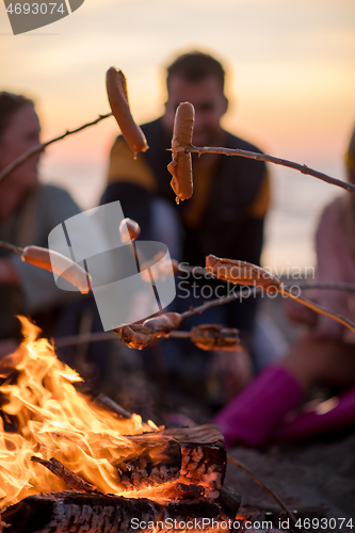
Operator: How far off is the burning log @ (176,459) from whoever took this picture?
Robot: Measured from the camera, the burning log @ (176,459) is 4.0 ft away.
